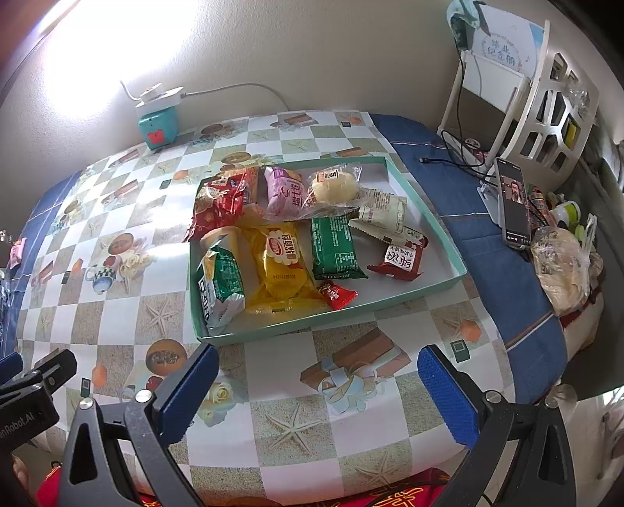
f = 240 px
Question: For the log: distance between the green packet seen at (335, 250) and pixel (314, 311)? (Unit: inches) Reply in plain English.
Answer: From the green packet seen at (335, 250) to pixel (314, 311) it is 2.6 in.

Question: I'm wondering how far the yellow packet seen at (281, 265) is from the wrapped bun seen at (335, 187). (Unit: inches) Reply in plain English.
Answer: The vector from the wrapped bun seen at (335, 187) to the yellow packet seen at (281, 265) has a length of 4.5 in.

Question: The red bag seen at (222, 207) — depth? (Unit: inches) Reply in plain English.
Answer: The red bag seen at (222, 207) has a depth from the camera of 8.2 in.

Question: For my depth test, please say which of the green packet seen at (335, 250) and the yellow packet seen at (281, 265) is the farther object. Reply in plain English.
Answer: Between the green packet seen at (335, 250) and the yellow packet seen at (281, 265), the one lying at greater depth is the green packet.

Question: Would you say the stand seen at (489, 200) is behind the shallow teal box seen at (429, 218), depth-wise, from the camera's view? Return a boolean.
Answer: True

Question: If you measured from the camera, would the wrapped bun seen at (335, 187) or pixel (218, 155) be closer? Reply in plain English.
Answer: Between pixel (218, 155) and the wrapped bun seen at (335, 187), the nearer to the camera turns out to be the wrapped bun seen at (335, 187).

